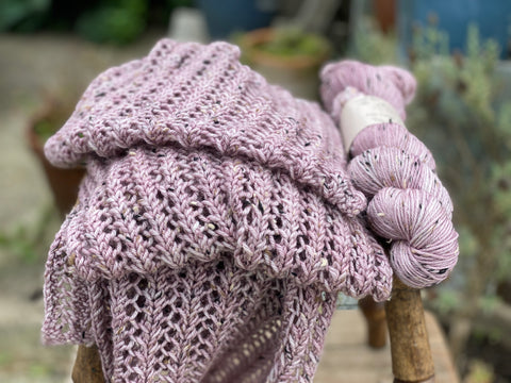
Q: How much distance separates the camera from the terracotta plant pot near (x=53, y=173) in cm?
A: 143.3
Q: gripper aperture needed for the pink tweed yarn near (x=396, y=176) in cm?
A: 7.1
